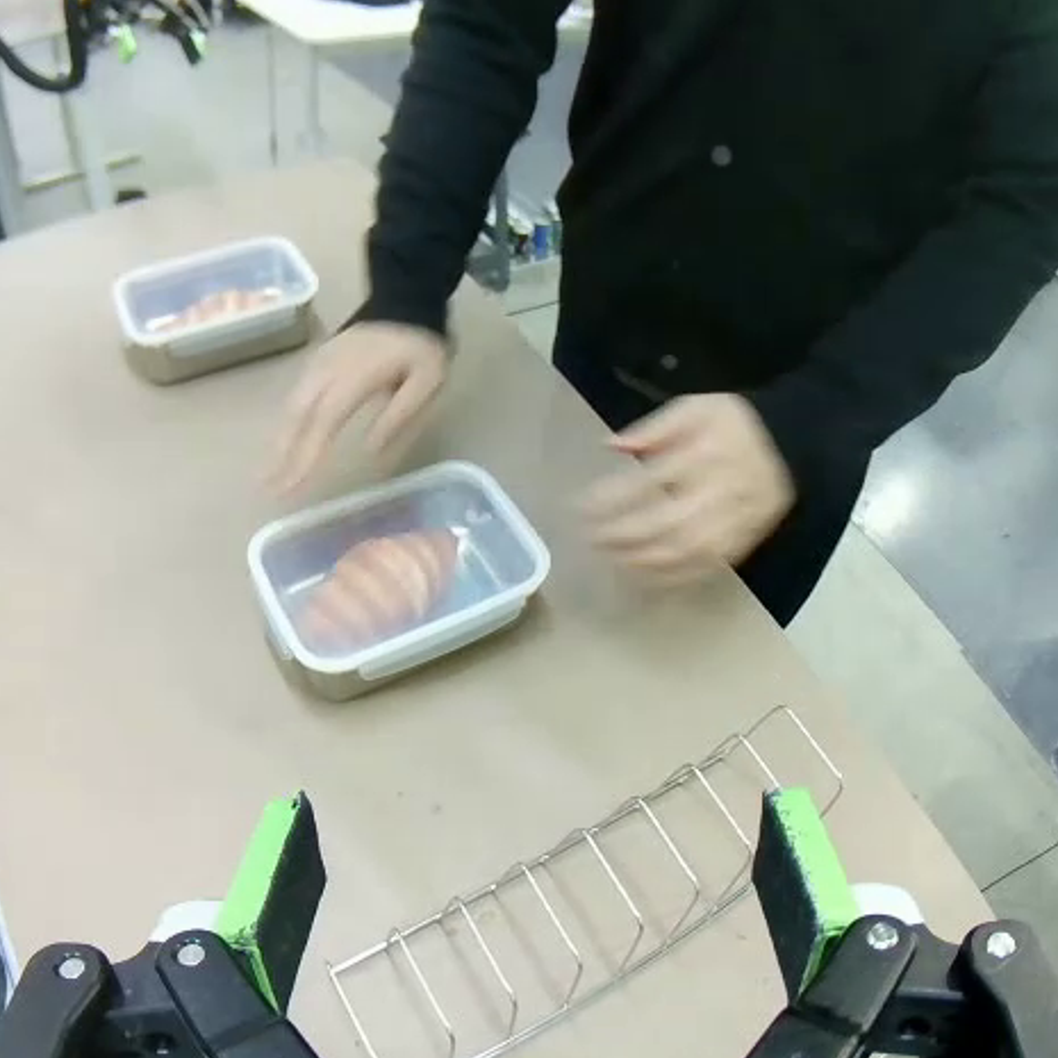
Tell me the distance from the viewpoint to the container at (444, 565). Relative to the camera, the container at (444, 565) sits at a depth of 23.5 inches.
In the real world, how long is the container at (444, 565)? In the real world, the longest dimension of the container at (444, 565) is about 7.8 inches.
Q: distance between the croissant at (387, 581) and the container at (444, 565)? A straight line from the croissant at (387, 581) to the container at (444, 565) would be 2.1 inches long.
how far away is the croissant at (387, 581) from the camera in this shot The camera is separated from the croissant at (387, 581) by 22.1 inches.
